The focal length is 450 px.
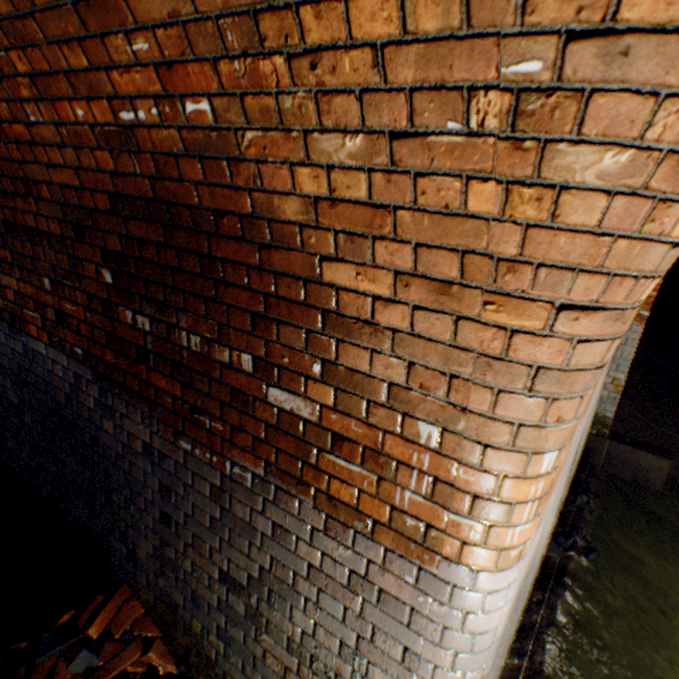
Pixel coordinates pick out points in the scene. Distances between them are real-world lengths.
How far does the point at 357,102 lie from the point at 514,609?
2.29 meters

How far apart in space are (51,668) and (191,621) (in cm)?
76

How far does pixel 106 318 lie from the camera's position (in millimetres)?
2439

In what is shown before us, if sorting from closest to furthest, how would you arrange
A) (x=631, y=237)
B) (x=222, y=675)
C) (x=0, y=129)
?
(x=631, y=237)
(x=0, y=129)
(x=222, y=675)

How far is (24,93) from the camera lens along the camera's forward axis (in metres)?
1.95

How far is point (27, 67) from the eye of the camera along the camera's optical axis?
1809 mm

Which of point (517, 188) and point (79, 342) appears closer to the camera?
point (517, 188)

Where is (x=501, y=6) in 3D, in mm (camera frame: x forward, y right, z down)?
(805, 296, -606)

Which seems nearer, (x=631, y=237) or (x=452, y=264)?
(x=631, y=237)

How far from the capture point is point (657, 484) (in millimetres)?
5615

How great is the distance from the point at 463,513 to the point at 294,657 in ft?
4.20

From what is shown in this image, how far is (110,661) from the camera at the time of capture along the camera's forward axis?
2.61 metres

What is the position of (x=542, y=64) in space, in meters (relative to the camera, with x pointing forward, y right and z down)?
(0.83, 0.38, -0.52)

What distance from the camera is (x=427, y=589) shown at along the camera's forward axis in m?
1.58

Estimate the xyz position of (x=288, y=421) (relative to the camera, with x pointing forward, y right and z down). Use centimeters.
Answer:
(180, -20, 32)

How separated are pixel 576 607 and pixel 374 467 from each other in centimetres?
345

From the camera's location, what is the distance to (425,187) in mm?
1116

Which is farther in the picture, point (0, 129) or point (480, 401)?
point (0, 129)

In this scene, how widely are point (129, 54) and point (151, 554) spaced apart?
254cm

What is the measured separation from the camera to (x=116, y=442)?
2688 millimetres

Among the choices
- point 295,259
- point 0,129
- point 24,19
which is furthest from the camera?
point 0,129

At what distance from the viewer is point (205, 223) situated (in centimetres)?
171

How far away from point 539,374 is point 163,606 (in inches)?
105
